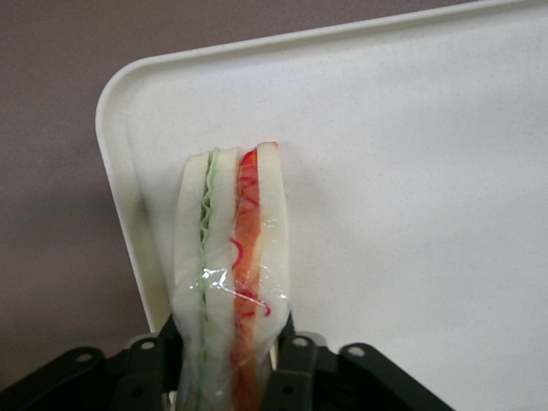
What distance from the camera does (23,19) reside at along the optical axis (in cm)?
16.8

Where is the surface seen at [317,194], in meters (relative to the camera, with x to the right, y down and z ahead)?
(0.023, -0.009, 0.187)

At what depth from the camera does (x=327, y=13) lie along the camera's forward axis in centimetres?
17.0

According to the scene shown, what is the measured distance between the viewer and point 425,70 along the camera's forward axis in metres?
0.175

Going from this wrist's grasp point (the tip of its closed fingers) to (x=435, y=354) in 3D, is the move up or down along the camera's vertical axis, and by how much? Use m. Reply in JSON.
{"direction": "down", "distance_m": 0.039}

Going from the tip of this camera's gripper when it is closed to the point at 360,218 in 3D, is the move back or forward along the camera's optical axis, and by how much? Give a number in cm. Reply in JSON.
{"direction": "forward", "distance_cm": 2.7}

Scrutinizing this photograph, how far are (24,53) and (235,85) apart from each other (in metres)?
0.110

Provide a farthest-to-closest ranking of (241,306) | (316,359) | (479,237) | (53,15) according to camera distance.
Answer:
(479,237) → (53,15) → (241,306) → (316,359)

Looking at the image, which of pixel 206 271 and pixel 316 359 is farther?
pixel 206 271

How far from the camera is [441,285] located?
0.656ft

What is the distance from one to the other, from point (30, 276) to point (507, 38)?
29.7 cm

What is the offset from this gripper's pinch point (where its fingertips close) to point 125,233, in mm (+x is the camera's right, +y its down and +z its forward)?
(-71, -40, 18)

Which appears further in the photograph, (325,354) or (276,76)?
(276,76)

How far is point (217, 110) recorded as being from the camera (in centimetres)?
17.7

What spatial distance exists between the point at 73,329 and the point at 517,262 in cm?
27.4

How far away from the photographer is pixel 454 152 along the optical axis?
0.184 m

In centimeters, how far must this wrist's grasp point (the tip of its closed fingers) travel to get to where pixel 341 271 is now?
6.2

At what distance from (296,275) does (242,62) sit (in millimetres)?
122

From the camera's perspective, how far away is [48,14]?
0.551ft

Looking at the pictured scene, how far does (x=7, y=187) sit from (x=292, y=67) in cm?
17.2

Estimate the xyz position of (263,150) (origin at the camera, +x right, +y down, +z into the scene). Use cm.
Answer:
(-0.7, -3.1, 17.4)

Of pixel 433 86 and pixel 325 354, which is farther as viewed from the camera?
pixel 433 86

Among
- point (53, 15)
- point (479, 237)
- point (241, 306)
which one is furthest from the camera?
point (479, 237)

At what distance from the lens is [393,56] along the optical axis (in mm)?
173

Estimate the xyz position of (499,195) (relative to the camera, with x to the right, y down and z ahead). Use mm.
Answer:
(128, -8, 190)

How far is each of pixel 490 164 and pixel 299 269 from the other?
123 millimetres

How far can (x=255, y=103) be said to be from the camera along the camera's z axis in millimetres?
177
